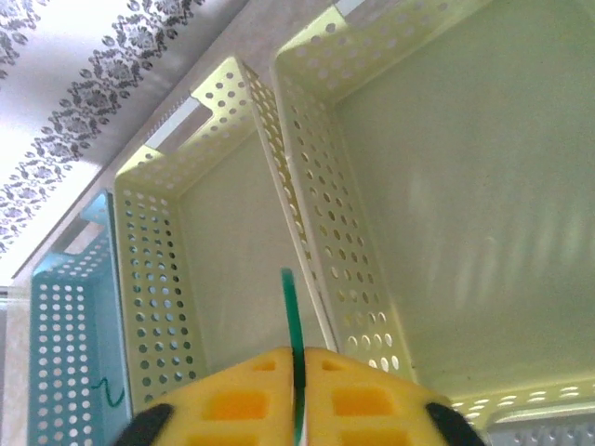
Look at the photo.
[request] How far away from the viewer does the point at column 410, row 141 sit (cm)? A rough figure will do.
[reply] 29 cm.
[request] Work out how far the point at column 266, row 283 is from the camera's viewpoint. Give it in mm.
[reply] 351 mm.
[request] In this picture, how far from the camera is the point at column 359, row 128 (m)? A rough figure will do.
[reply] 0.32 m.
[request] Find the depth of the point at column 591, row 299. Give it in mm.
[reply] 205 mm.
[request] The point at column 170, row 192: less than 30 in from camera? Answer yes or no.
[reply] Yes.
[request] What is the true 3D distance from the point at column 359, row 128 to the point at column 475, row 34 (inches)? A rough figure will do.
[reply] 4 in.
